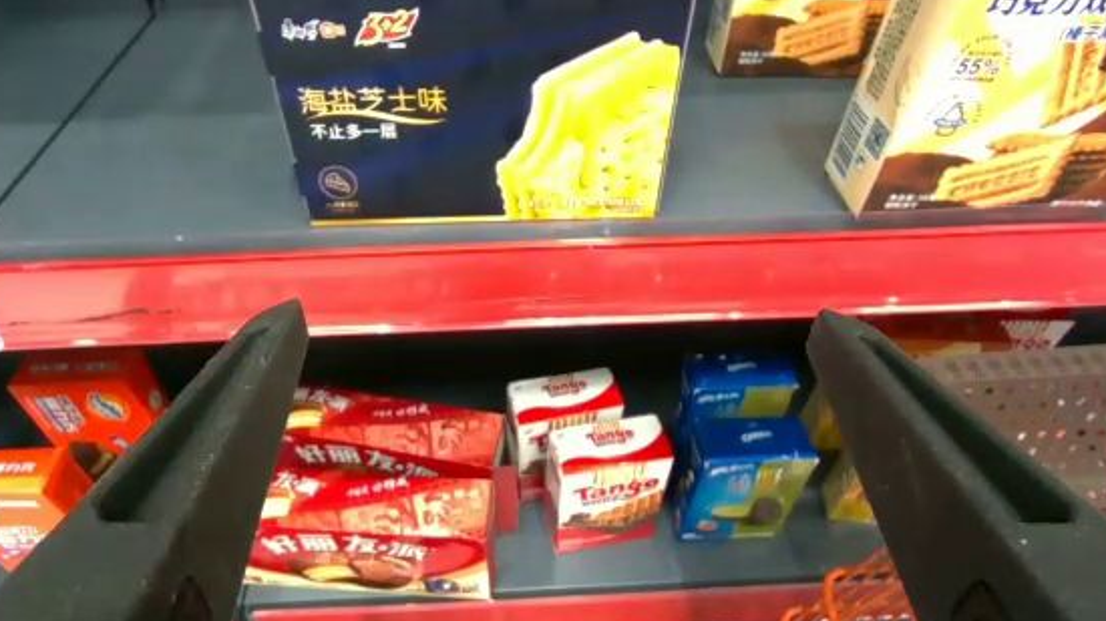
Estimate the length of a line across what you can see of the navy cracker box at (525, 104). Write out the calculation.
Actual span ≈ 16.5 cm
Opposite edges: (280, 104), (674, 104)
Span in the image = 674 − 280 = 394 px
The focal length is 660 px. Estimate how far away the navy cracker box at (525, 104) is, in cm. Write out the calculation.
Distance from the camera = focal length × actual span ÷ span in the image = 660 × 16.5 ÷ 394 = 27.6 cm
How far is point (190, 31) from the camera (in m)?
0.469
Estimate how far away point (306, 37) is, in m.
0.247
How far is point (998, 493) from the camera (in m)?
0.080
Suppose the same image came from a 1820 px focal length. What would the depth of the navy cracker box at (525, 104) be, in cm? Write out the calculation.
Distance from the camera = focal length × actual span ÷ span in the image = 1820 × 16.5 ÷ 394 = 76.2 cm
